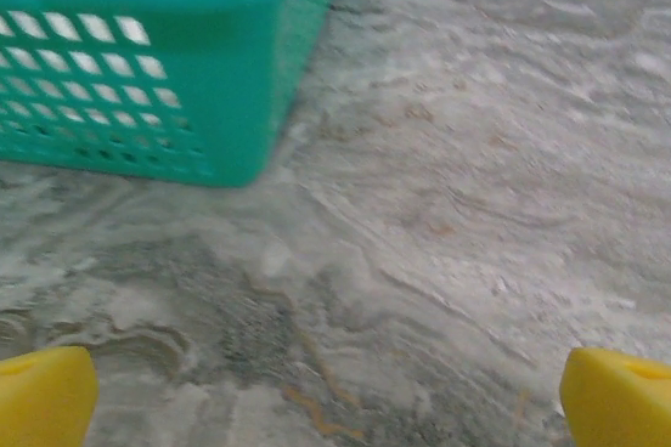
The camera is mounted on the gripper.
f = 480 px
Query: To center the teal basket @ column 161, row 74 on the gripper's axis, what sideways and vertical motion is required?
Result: You'd move 2.0 in to the left and 1.7 in up.
